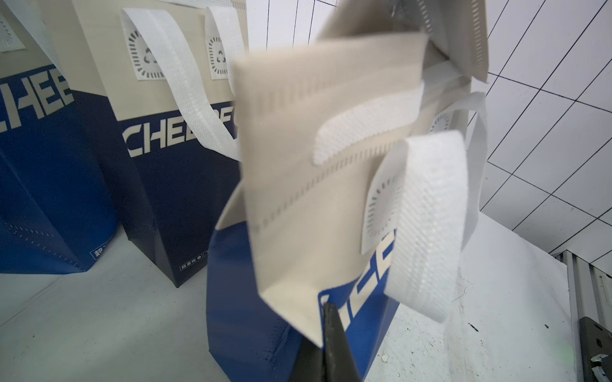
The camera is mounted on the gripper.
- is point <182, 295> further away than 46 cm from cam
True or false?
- False
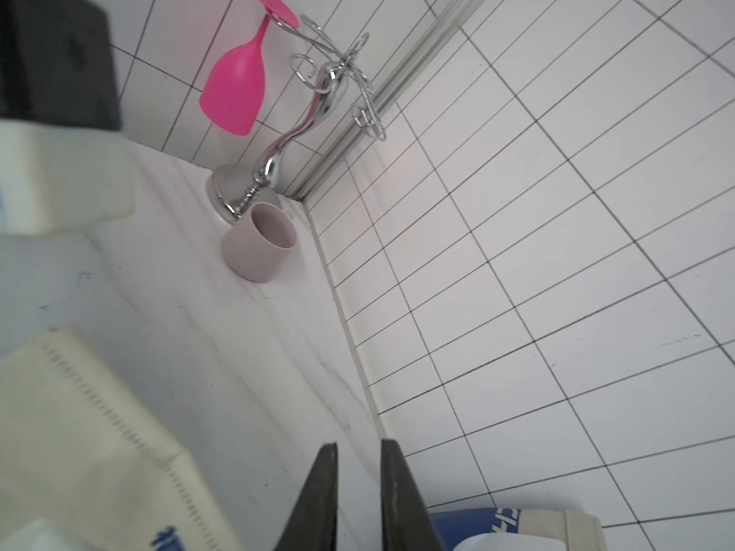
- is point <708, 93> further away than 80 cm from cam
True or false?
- False
